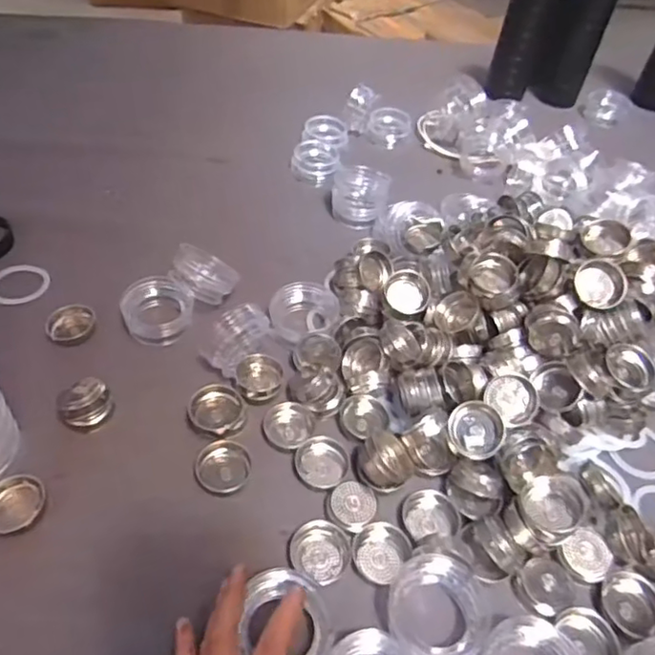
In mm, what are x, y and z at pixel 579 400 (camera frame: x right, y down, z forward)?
(221, 63, 543)

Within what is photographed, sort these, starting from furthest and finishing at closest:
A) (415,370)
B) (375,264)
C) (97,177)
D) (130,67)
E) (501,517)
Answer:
(130,67) → (97,177) → (375,264) → (415,370) → (501,517)

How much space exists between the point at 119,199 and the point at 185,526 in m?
0.444

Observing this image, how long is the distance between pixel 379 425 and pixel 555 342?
0.575 feet

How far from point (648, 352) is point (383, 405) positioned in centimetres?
24.6

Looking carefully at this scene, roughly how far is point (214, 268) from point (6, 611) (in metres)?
0.342

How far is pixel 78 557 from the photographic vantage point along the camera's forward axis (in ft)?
1.494

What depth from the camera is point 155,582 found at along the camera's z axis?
451 mm

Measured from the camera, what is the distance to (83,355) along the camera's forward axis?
585 mm

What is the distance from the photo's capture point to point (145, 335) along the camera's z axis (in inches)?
23.75

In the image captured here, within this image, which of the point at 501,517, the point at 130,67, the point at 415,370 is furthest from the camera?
the point at 130,67

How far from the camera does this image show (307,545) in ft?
1.553

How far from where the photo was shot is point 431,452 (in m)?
0.540

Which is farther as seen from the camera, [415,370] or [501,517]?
[415,370]

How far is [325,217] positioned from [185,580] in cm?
45.6

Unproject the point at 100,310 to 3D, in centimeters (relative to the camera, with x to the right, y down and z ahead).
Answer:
(-23.3, -1.8, 62.0)

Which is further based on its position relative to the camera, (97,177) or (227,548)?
(97,177)

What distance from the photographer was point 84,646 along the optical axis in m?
0.416

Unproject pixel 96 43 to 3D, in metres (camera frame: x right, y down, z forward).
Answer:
(-0.420, -0.518, 1.069)

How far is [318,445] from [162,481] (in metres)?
0.131

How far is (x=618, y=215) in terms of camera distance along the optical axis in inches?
28.31

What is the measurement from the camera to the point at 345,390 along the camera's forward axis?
1.835 ft

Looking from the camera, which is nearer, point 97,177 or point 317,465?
point 317,465
